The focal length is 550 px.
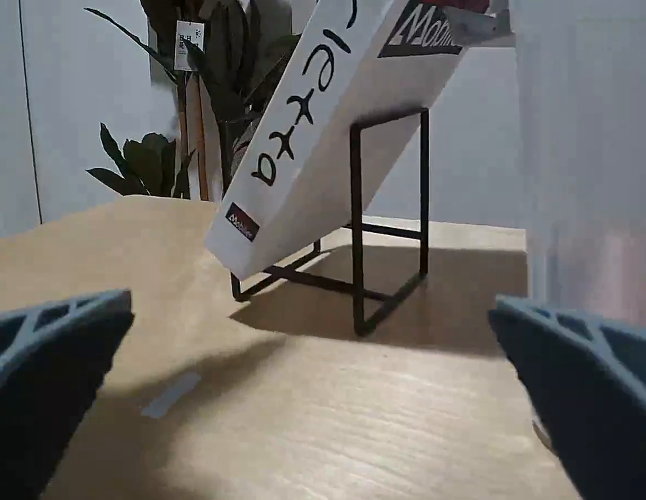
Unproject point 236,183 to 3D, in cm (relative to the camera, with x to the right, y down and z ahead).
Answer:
(-5.5, -4.0, 34.5)

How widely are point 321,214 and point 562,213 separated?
0.209 m

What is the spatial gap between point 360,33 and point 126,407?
9.44 inches

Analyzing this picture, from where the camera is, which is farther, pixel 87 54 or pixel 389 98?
pixel 87 54

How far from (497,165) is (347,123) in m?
1.295

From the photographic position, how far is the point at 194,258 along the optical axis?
51.3cm

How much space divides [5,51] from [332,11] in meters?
2.165

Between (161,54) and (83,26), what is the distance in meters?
0.661

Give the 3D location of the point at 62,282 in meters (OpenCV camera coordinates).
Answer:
(-0.226, 0.033, 0.465)

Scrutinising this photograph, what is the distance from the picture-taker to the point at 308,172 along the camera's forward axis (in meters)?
0.327

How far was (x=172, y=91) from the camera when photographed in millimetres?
1603

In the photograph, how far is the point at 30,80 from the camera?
201.6 cm

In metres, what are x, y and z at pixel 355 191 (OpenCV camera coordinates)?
(0.021, -0.034, 0.338)

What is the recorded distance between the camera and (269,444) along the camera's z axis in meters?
0.276

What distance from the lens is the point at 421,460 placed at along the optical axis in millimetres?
263

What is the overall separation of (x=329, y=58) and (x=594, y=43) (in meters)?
0.141

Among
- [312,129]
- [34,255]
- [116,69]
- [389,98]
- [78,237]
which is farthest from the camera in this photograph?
[116,69]

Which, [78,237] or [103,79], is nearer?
[78,237]

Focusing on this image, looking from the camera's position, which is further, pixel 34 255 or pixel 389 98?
pixel 34 255

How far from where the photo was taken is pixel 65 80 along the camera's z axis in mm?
1940

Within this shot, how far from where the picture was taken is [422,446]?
0.271 metres

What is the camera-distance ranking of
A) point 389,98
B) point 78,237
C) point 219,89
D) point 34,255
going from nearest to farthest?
point 389,98 < point 34,255 < point 78,237 < point 219,89

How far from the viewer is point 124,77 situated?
71.82 inches
